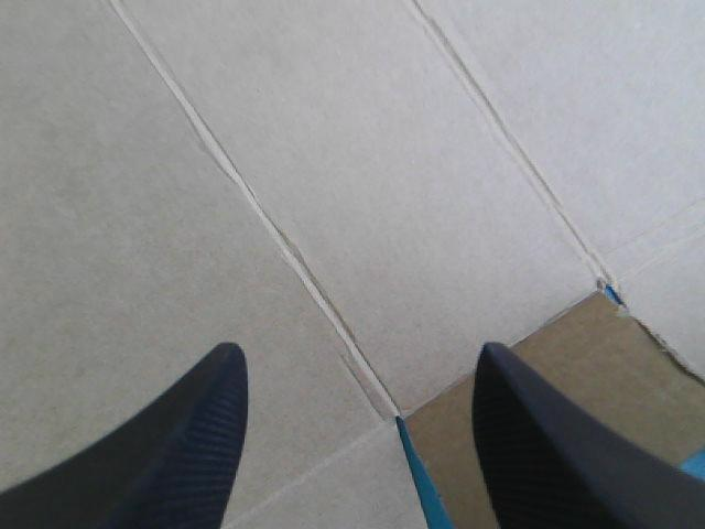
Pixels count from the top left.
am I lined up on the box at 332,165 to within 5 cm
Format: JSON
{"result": true}
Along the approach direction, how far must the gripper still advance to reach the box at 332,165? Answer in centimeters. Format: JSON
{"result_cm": 11.8}
